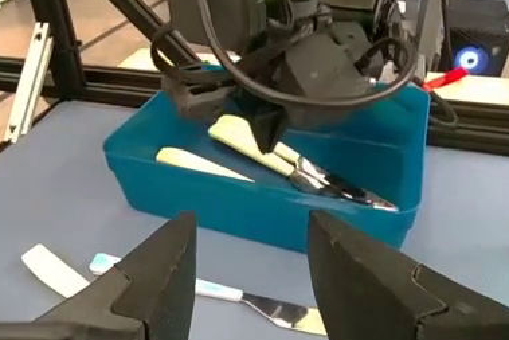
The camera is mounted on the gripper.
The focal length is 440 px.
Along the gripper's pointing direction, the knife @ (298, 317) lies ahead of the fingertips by 147mm.
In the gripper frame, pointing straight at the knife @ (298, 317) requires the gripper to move down.
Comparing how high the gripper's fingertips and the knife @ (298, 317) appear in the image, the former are higher.
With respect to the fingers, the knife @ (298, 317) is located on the right.
